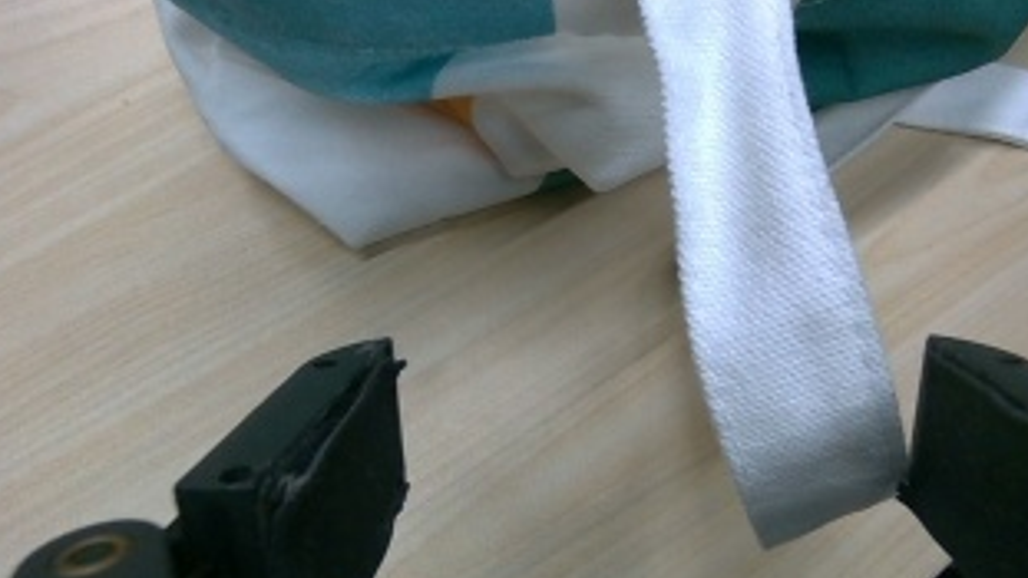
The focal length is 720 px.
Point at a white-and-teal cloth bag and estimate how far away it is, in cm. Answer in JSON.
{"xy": [434, 71], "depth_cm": 13.5}
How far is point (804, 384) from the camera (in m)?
0.10
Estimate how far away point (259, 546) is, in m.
0.06
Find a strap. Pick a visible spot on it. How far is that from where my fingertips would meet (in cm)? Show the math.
Where the fingertips would meet: pixel (663, 375), depth ≈ 11.4 cm
Strap: pixel (785, 335), depth ≈ 9.8 cm
Forward = object depth - fingertip depth = 9.8 - 11.4 = -1.6 cm
Right of the fingertips ≈ 1.5 cm
Down from the fingertips ≈ -0.6 cm
Straight-line distance = √(forward² + right² + down²) = √((-1.6)² + 1.5² + (-0.6)²) = 2.3 cm
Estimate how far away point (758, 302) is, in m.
0.10
